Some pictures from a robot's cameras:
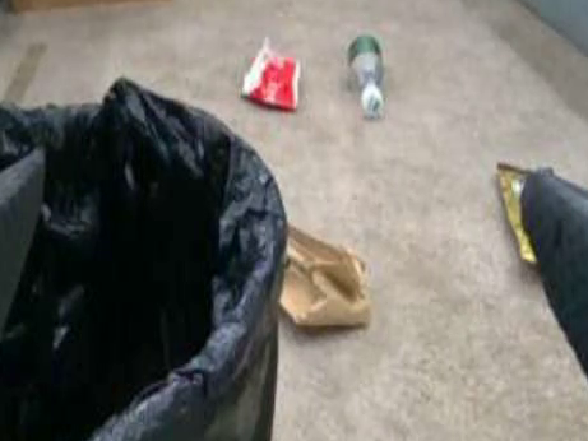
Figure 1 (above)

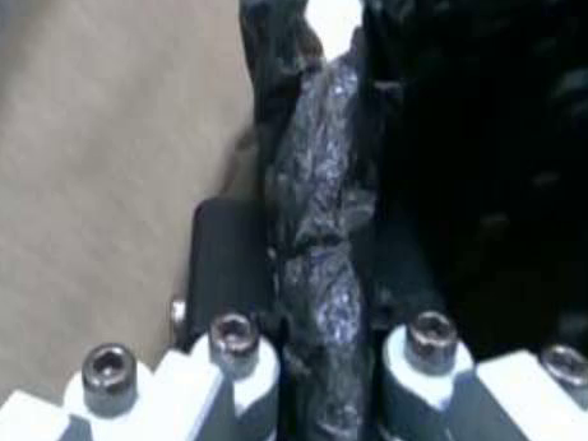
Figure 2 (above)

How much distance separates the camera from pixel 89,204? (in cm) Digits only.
46.4
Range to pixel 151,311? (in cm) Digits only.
42.9
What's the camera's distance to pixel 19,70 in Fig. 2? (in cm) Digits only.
49.4
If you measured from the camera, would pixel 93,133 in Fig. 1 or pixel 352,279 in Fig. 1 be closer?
pixel 93,133 in Fig. 1
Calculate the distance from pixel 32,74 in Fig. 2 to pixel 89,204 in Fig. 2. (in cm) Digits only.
10.9
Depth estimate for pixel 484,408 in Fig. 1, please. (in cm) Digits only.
61.5
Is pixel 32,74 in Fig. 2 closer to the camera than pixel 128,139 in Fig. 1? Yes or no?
No.
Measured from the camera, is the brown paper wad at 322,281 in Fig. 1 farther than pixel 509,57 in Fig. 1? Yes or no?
No.
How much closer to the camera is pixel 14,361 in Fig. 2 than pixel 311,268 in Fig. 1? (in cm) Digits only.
27.0
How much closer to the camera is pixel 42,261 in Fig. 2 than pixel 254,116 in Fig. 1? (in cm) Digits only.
62.2
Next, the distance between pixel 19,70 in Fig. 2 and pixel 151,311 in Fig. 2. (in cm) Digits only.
20.1
